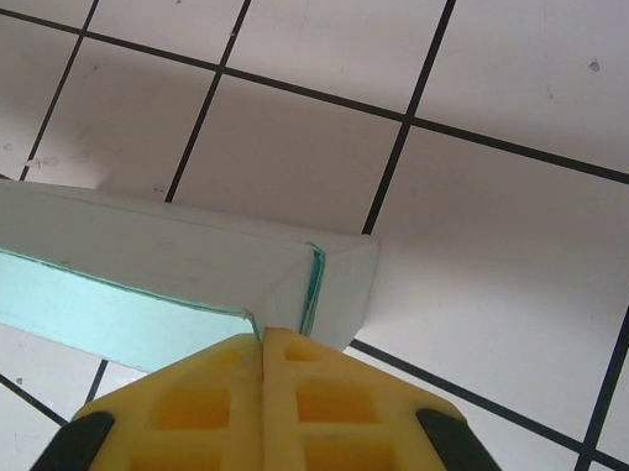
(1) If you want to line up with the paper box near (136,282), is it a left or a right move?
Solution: left
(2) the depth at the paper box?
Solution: approx. 9 centimetres
